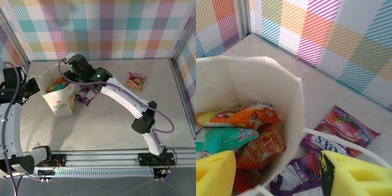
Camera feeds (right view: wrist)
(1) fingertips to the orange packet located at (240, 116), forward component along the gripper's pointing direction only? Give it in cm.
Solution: about 14.2 cm
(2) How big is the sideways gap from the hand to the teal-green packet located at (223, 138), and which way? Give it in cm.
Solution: 7.7 cm left
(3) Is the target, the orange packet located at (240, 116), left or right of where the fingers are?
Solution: left
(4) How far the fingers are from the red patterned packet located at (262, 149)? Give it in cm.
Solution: about 16.9 cm
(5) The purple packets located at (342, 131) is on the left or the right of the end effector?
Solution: right
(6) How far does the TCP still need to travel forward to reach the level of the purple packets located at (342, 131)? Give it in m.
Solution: about 0.269 m
